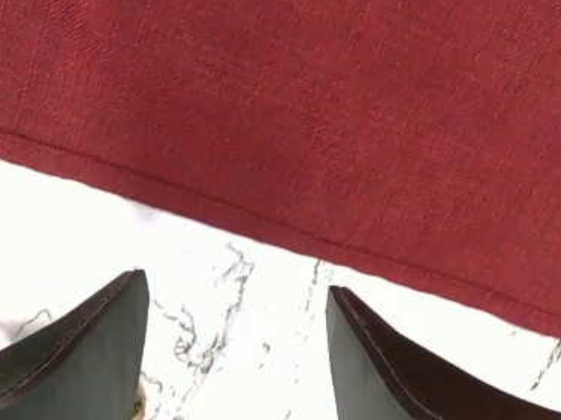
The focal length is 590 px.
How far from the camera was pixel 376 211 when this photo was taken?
18.9cm

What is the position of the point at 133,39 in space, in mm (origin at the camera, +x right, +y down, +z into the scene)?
(-40, -46, 158)

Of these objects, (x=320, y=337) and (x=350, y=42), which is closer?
(x=350, y=42)

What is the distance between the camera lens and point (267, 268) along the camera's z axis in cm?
19.2

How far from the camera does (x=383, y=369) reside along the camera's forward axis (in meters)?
0.090

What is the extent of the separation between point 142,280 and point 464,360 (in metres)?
0.122

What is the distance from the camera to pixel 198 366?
20.5 centimetres

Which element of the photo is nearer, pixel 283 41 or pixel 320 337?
pixel 283 41

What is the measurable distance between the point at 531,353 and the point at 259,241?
115mm

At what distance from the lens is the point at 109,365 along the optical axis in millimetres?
114

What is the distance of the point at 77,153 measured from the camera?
0.556 feet

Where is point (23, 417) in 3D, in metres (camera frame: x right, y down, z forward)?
(-0.033, 0.026, 0.072)

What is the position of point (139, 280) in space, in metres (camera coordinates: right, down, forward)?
(-0.040, 0.020, 0.164)

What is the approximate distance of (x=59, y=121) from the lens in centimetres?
16.5

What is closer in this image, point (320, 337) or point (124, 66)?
point (124, 66)

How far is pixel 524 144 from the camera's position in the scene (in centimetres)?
18.6

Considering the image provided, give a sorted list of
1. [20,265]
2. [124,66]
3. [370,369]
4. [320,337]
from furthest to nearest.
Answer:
1. [320,337]
2. [20,265]
3. [124,66]
4. [370,369]

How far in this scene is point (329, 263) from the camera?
19.5 cm

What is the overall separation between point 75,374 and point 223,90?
3.84 inches

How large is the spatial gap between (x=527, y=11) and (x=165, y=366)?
161 millimetres

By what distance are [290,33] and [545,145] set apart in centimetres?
8.8

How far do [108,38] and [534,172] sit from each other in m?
0.136

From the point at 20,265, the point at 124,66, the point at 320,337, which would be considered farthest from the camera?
the point at 320,337
